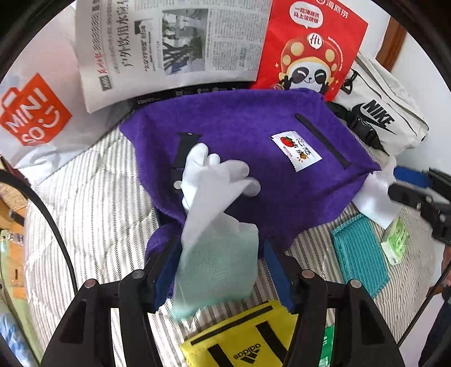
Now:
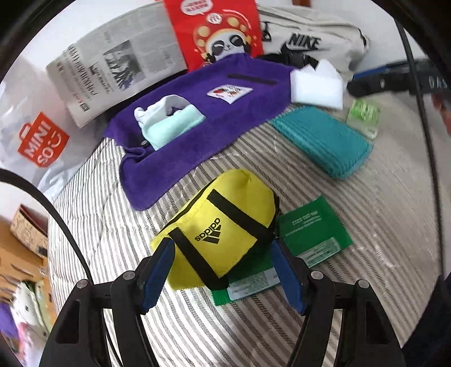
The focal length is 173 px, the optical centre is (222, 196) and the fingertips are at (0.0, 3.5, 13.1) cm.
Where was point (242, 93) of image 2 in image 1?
[311, 160]
